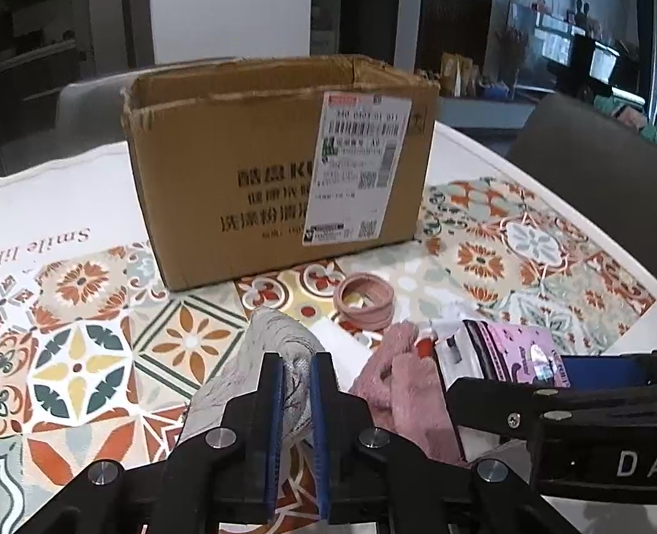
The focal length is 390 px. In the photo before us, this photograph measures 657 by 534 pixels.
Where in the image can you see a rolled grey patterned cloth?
(265, 342)

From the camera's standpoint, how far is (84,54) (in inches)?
44.83

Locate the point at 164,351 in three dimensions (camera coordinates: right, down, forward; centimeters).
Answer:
(-11.5, 6.0, 25.0)

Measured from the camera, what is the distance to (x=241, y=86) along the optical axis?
13.41 inches

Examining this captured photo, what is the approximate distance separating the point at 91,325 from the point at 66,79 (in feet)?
10.506

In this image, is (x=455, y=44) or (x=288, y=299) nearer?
(x=288, y=299)

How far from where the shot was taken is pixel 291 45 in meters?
1.280

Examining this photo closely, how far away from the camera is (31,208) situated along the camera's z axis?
384 mm

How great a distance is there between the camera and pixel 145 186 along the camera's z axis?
0.745 ft

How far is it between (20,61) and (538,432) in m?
3.569

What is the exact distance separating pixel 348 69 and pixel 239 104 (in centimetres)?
20.4

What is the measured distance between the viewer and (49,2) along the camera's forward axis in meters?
2.017

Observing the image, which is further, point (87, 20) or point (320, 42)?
point (320, 42)

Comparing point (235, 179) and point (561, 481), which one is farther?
point (235, 179)

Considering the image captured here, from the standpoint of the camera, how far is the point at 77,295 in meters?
0.281

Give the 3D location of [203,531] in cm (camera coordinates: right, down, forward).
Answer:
(-2.0, 4.3, 5.0)

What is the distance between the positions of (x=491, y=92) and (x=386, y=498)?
276.8cm

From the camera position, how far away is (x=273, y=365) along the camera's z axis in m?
0.111
